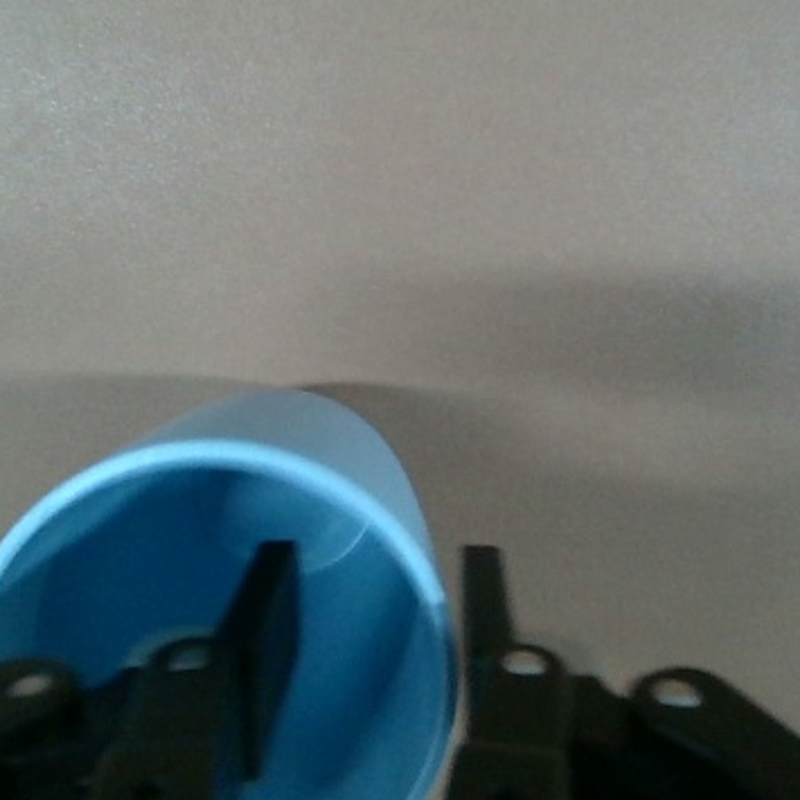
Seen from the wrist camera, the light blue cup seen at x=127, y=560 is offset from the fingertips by 5.6 cm to the left.
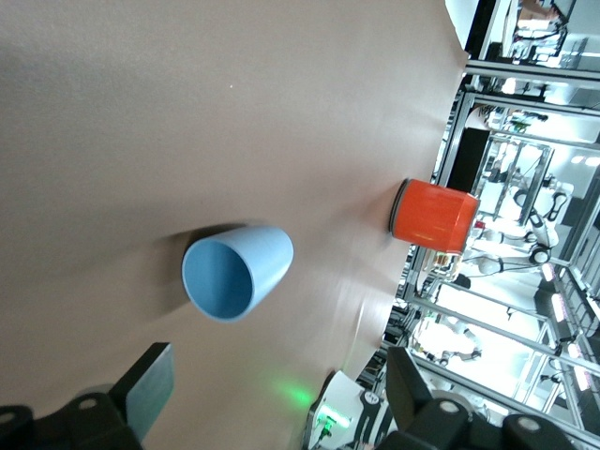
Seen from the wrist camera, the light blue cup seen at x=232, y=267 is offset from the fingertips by 6.3 cm to the left.
